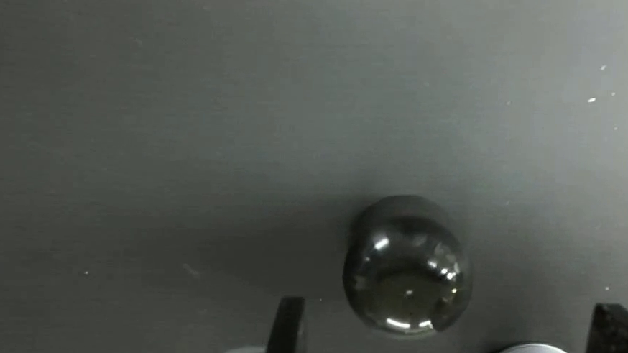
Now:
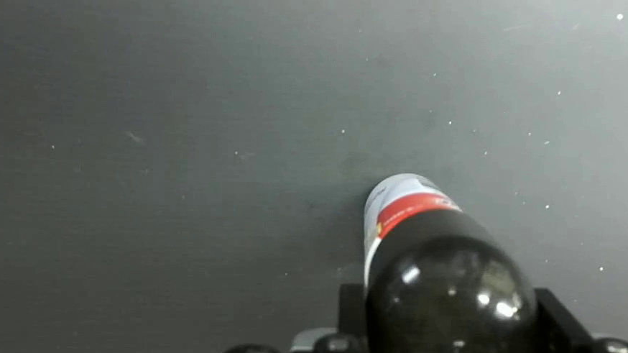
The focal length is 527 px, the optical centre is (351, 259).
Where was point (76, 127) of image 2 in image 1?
[118, 252]
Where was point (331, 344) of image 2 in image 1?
on the gripper
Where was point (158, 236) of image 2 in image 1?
out of view
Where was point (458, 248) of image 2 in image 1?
moved
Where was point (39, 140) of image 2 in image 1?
[70, 264]
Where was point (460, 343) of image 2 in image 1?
moved
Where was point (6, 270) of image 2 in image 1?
out of view
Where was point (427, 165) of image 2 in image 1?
[567, 335]
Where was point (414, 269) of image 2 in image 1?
moved
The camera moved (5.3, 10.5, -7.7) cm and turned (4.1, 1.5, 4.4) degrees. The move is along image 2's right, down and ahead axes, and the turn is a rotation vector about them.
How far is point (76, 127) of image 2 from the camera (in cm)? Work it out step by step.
In image 1: (118, 252)
Lens distortion: small
Without the rotation = (118, 252) rotated by (-4.1, -1.5, -4.4) degrees = (102, 309)
Parallax in y = 309 - 127 = 182 px
Pixels from centre = 309 - 259 = 50 px
Depth = (focal length · move down - pixels from centre · move ahead) / parallax = (527 · 10.5 - 50 · (-7.7)) / 182 = (5533.5 - (-385)) / 182 = 5918.5 / 182 = 32.5 cm
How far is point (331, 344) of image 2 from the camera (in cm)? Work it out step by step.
In image 1: it moves with the camera, so can't triangulate
Depth ≈ 12.3 cm
